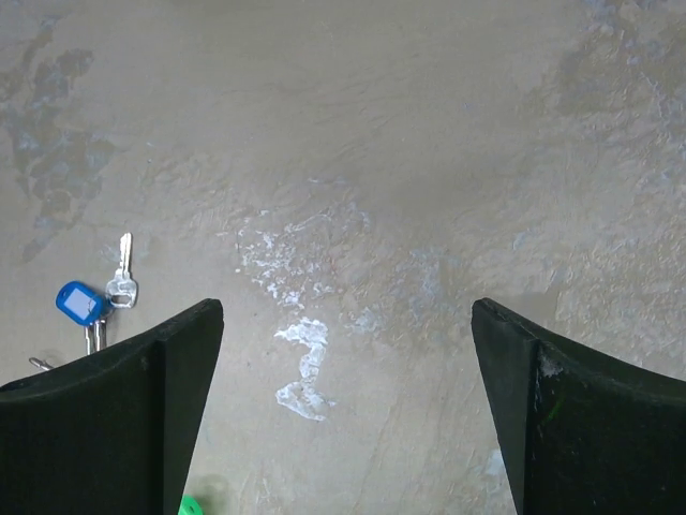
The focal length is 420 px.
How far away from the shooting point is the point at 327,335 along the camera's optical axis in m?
0.251

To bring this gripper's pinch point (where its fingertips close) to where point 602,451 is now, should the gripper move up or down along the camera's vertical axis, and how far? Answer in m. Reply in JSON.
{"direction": "down", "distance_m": 0.017}

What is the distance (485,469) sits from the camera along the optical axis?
0.720 ft

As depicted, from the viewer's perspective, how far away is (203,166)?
288 mm

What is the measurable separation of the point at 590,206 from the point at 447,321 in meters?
0.096

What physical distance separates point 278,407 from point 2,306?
244 millimetres

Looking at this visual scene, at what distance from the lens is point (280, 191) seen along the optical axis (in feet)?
0.886

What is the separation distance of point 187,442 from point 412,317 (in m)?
0.147

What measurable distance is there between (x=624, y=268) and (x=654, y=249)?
1.7cm

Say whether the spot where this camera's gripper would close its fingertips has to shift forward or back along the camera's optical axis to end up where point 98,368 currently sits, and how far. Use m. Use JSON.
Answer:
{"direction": "back", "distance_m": 0.066}

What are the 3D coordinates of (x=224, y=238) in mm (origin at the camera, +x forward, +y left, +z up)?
(277, 83, 16)

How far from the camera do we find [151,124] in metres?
0.304

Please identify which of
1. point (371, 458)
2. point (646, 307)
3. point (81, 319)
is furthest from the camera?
point (81, 319)

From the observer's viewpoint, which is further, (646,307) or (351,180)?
(351,180)

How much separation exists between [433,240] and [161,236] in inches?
7.31

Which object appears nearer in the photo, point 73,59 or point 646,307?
point 646,307

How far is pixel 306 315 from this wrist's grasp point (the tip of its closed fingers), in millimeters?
110

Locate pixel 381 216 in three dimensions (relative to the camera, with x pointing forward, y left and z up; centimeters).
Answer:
(25.0, -1.8, 2.8)

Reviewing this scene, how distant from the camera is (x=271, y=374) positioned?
0.845 ft

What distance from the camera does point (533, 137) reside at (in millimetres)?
232

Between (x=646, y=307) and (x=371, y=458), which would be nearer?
(x=646, y=307)

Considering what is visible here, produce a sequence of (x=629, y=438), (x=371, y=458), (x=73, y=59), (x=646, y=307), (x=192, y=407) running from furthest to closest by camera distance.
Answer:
1. (x=73, y=59)
2. (x=371, y=458)
3. (x=646, y=307)
4. (x=192, y=407)
5. (x=629, y=438)

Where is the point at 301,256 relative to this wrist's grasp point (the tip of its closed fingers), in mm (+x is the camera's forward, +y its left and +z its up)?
(111, 29, 20)

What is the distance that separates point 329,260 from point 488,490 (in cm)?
15.2

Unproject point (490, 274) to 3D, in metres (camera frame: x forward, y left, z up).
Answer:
(0.230, -0.077, -0.006)

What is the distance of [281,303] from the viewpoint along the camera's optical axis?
0.857 feet

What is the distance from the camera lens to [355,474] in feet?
0.779
